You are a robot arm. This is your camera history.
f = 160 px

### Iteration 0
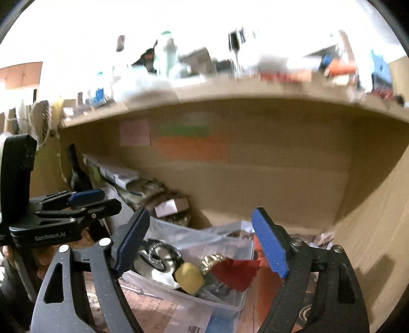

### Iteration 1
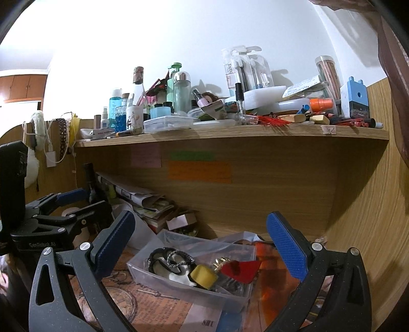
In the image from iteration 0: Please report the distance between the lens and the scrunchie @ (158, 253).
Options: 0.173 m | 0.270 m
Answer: 0.270 m
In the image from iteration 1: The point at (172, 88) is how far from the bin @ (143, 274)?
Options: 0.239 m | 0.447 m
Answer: 0.447 m
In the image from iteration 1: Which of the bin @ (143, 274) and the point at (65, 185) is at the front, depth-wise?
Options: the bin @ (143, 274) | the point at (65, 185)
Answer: the bin @ (143, 274)
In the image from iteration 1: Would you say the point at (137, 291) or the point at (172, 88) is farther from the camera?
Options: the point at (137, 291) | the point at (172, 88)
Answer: the point at (172, 88)
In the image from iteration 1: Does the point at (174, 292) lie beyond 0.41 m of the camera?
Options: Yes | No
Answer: No
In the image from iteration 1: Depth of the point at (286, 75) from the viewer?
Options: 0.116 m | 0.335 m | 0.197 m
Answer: 0.335 m
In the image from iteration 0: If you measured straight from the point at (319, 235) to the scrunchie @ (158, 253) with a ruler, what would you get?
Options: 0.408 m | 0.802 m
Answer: 0.408 m
